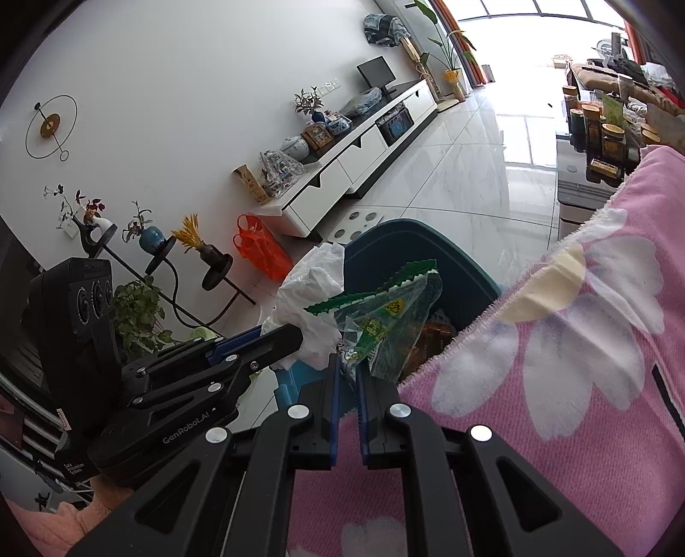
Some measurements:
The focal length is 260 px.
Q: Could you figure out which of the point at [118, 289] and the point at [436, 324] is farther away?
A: the point at [118, 289]
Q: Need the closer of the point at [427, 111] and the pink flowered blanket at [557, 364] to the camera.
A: the pink flowered blanket at [557, 364]
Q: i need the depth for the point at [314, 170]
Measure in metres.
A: approx. 1.42 m
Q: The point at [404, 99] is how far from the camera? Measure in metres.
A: approx. 1.69 m
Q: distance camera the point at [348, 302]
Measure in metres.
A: approx. 0.13 m
